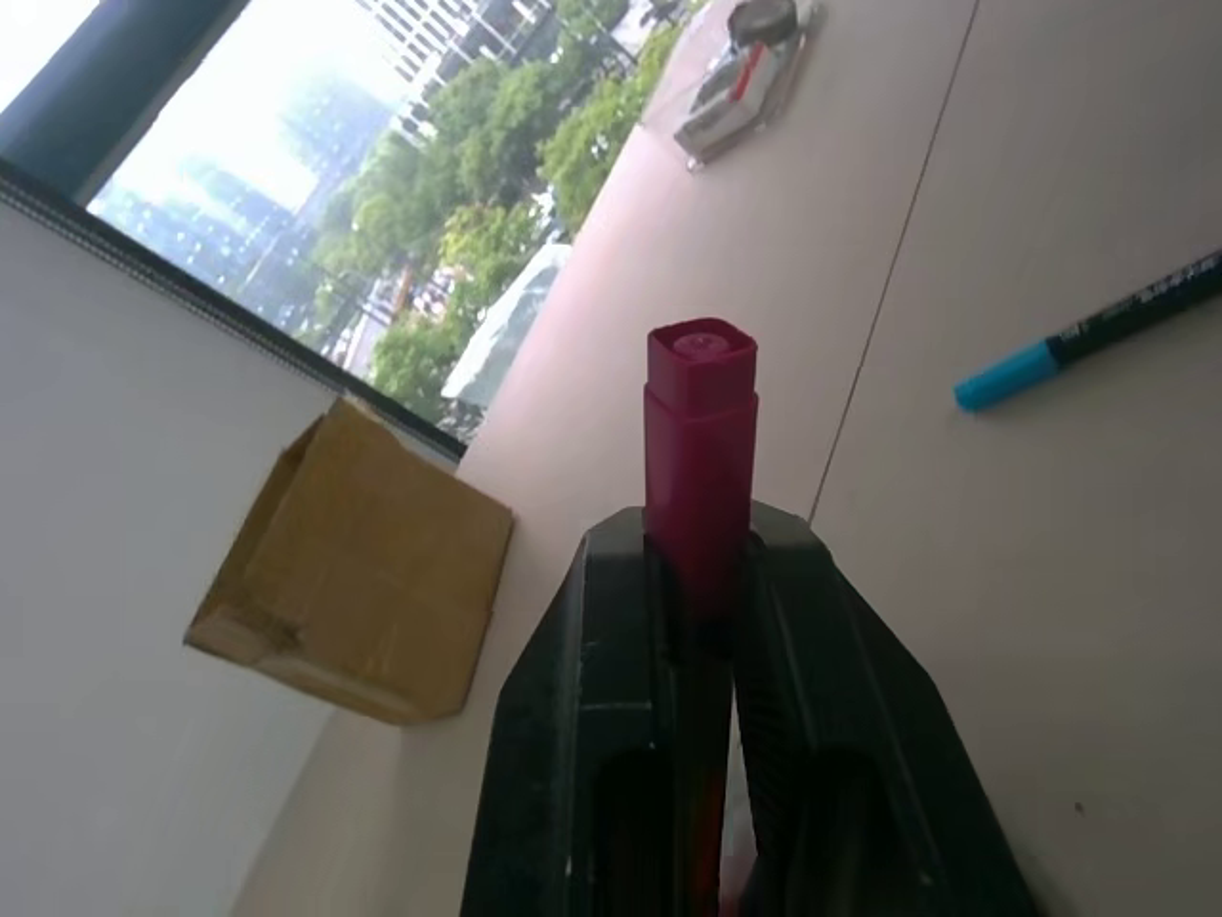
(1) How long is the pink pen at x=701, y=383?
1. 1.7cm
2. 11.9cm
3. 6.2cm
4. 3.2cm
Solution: 4. 3.2cm
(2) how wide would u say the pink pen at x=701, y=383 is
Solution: 1.1cm
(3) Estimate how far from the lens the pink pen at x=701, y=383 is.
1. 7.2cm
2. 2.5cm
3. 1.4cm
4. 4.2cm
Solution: 1. 7.2cm
